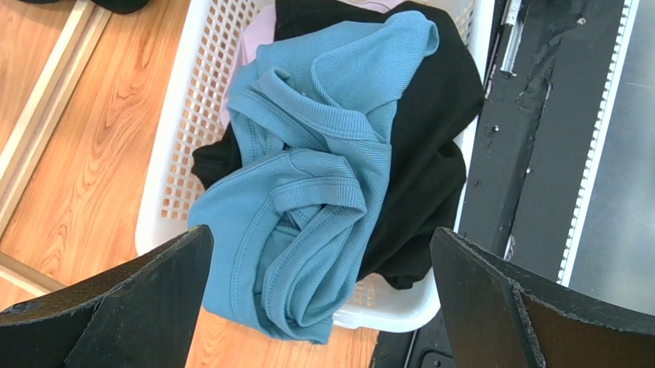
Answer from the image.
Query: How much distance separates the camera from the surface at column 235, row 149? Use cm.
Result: 33.4 cm
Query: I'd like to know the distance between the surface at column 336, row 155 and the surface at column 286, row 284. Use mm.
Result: 97 mm
